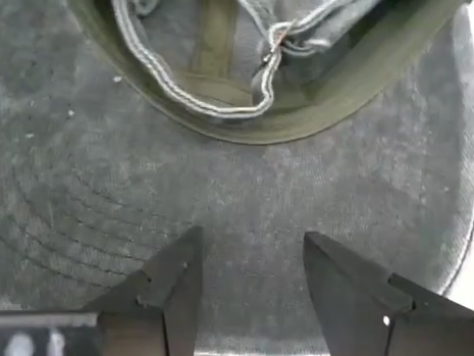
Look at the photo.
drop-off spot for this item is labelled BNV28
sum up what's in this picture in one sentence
A close-up of a dark grey fabric item, apparently a hat, with an olive band and a robot gripper's dark fingers in front of it.
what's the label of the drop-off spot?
BNV28
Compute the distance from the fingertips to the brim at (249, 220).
1.0 cm
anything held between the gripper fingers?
nothing visible between them
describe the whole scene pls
Dark grey, worn-looking fabric with curved stitching fills most of the view, and it looks like part of a hat. At the top is an olive band around an opening with pale-edged grey fabric inside. Two dark gripper fingers come in from the bottom, and a bit of white surface shows at the right.
